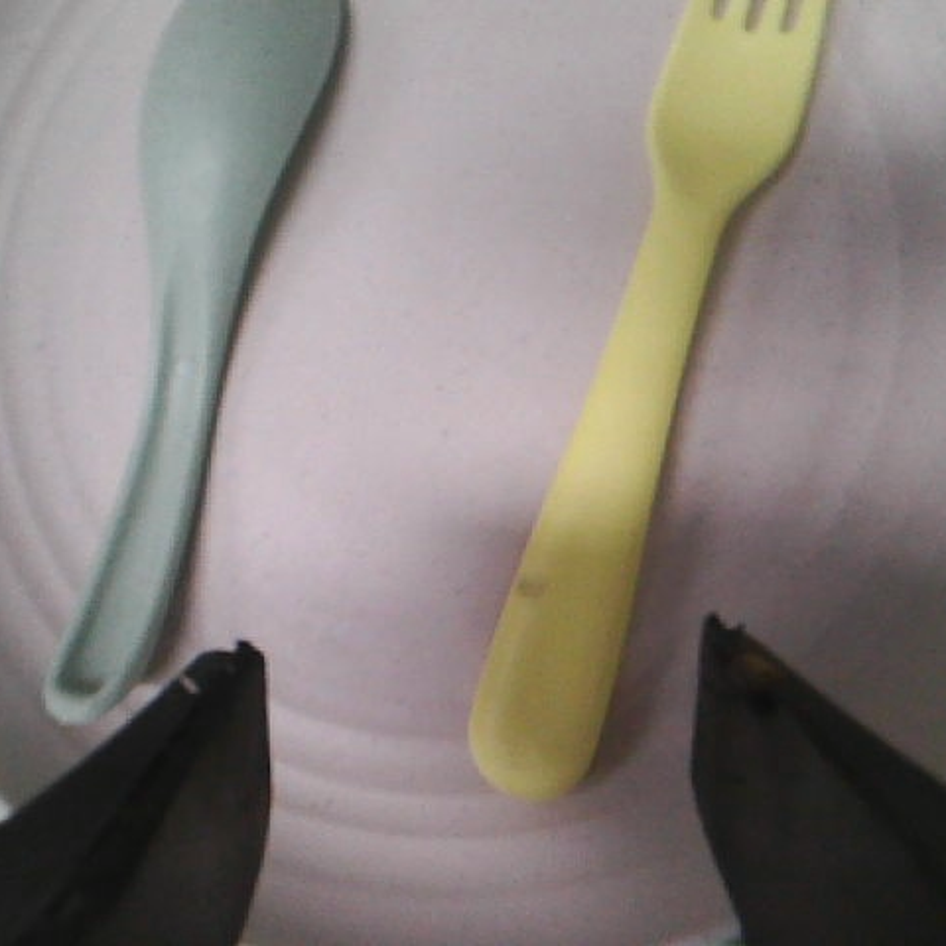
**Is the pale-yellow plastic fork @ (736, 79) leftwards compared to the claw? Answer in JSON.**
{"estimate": false}

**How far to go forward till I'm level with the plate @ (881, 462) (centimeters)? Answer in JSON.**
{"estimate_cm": 5.4}

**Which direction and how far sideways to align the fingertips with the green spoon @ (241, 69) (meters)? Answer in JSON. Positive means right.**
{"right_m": -0.042}

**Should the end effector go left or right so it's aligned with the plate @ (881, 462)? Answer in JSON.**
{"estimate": "right"}

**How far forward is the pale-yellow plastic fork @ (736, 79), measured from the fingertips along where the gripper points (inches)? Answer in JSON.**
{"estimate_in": 3.1}

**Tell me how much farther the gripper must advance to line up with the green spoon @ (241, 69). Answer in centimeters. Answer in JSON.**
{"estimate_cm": 8.6}

